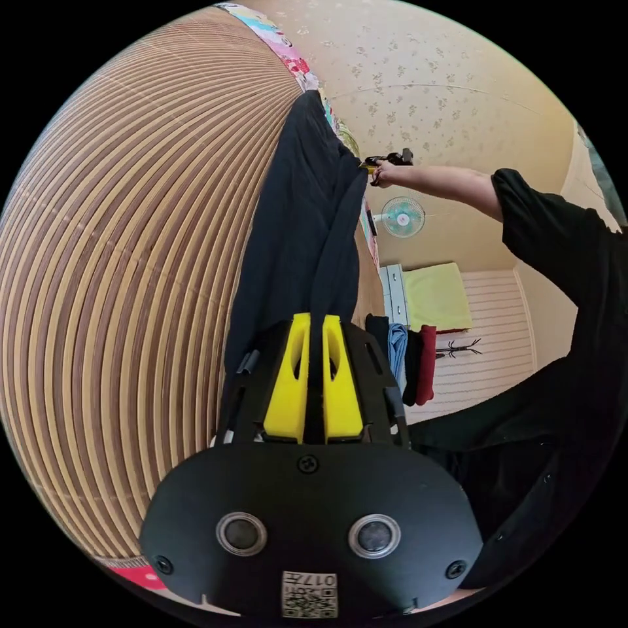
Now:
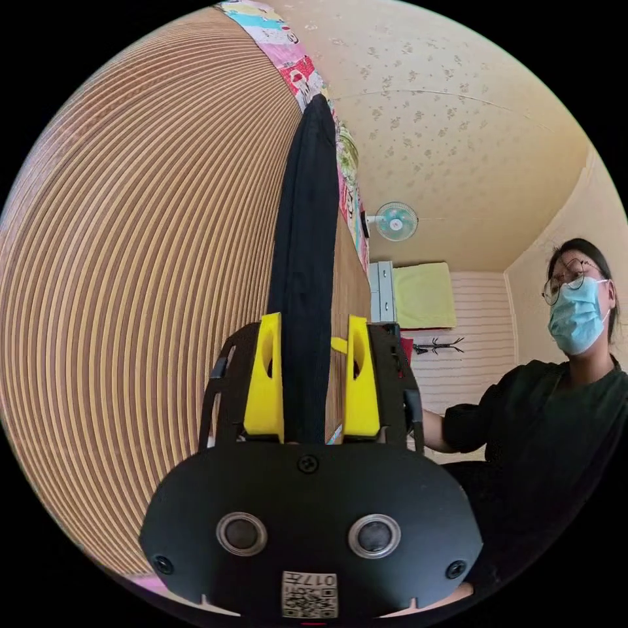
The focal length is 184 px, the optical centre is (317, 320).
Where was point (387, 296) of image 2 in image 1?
[399, 299]
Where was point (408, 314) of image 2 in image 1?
[422, 318]
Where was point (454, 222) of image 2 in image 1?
[460, 217]
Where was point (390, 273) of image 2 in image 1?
[400, 276]
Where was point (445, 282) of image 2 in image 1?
[456, 283]
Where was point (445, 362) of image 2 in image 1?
[463, 366]
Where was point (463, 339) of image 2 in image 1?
[479, 341]
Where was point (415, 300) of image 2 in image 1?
[428, 303]
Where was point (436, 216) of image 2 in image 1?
[441, 212]
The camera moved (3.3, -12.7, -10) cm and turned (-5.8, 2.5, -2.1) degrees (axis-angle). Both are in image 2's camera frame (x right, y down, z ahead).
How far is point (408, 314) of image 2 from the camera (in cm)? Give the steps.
Same point in image 1: (422, 318)
Lens distortion: too large to triangulate
Depth: about 231.3 cm
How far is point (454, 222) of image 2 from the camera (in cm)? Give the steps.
Same point in image 1: (460, 217)
Lens distortion: too large to triangulate
Depth: about 140.9 cm
